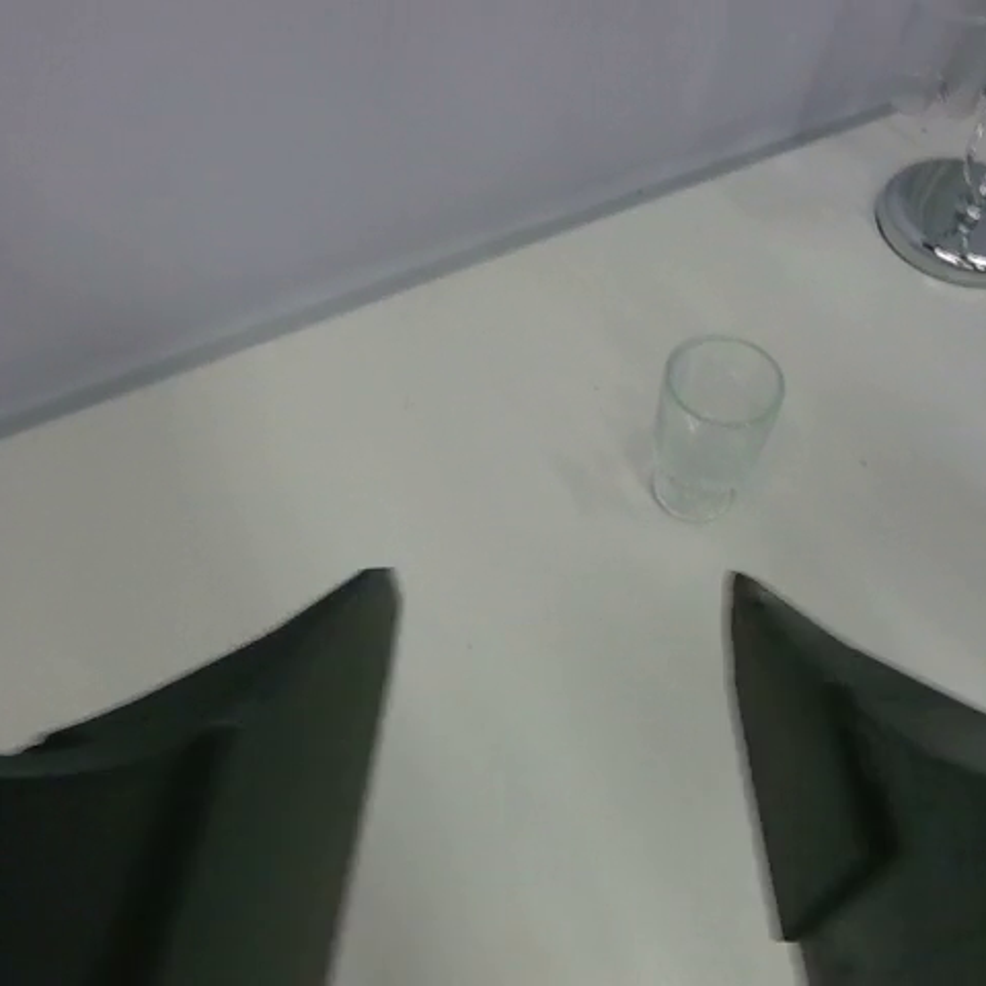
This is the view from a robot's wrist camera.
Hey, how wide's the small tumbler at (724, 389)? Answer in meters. 0.061 meters
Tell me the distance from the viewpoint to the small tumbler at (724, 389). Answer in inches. 19.5 inches
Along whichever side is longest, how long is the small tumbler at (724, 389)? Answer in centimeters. 12.0 centimeters
